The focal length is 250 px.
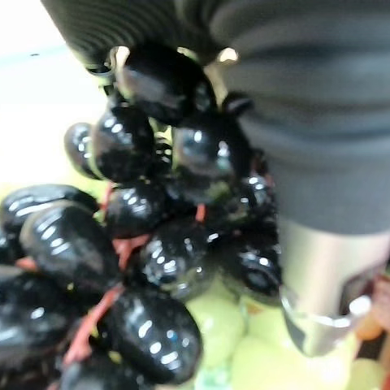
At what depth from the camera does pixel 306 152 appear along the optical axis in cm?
4.9

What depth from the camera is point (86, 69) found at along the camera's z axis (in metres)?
0.092

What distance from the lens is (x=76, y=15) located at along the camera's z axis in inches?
2.62

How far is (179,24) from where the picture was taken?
0.063 metres

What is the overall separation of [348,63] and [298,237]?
3.6 centimetres

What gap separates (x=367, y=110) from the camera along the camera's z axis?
0.042m

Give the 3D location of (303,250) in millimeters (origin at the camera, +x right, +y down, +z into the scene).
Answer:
(26, 13, 61)

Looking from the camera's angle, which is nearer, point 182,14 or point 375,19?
point 375,19

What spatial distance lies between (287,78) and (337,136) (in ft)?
0.043

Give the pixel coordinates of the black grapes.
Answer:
(86, 267)

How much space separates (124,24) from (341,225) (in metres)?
0.071

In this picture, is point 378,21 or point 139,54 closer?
point 378,21

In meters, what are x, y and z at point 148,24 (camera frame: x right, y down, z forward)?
(-0.012, -0.042, 0.066)

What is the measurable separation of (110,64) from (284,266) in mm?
87

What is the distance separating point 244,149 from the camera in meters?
0.071

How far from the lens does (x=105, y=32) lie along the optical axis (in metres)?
0.072

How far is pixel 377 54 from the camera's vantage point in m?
0.038
